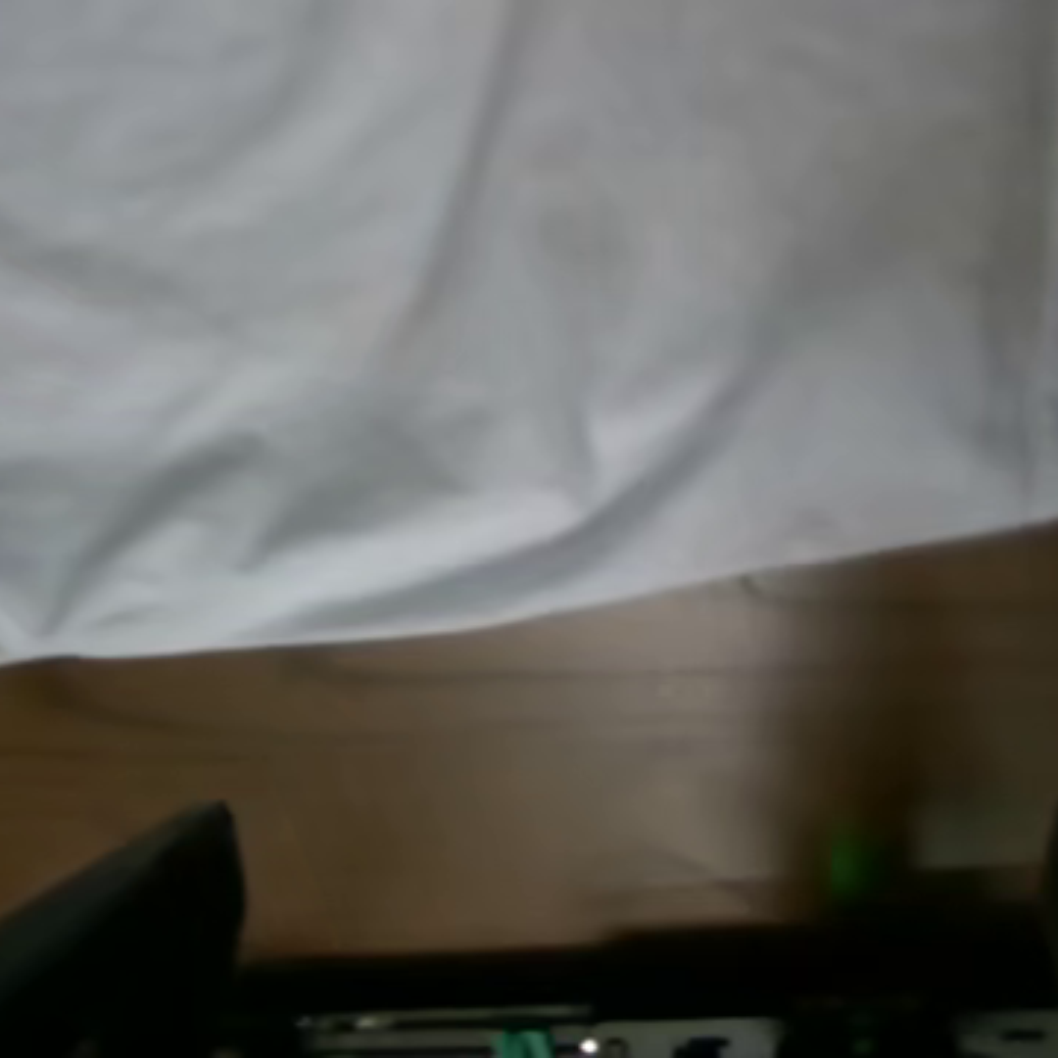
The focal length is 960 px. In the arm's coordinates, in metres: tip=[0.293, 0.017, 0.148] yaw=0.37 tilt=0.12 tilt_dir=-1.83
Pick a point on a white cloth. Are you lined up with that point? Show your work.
White cloth: pixel (280, 321)
Spot straight below the gripper: (688, 337)
Error right in the picture ≈ -0.104 m
Error up in the picture ≈ 0.000 m
Picture right, in the arm's axes = (cos(yaw), sin(yaw)) = (cos(0.37), sin(0.37)) = (0.932, 0.362)
Picture up, in the arm's axes = (-sin(yaw), cos(yaw)) = (-0.362, 0.932)
Move = error right · picture right + error up · picture up = -0.104 · (0.932, 0.362) + 0.000 · (-0.362, 0.932) = (-0.097, -0.038) m
Target = tip + move = (0.293, 0.017) + (-0.097, -0.038) = (0.196, -0.021) m
Distance to move = √((-0.097)² + (-0.038)²) = 0.104 m
Lined up (within 0.02 m)? 0.104 ≥ 0.02, so no
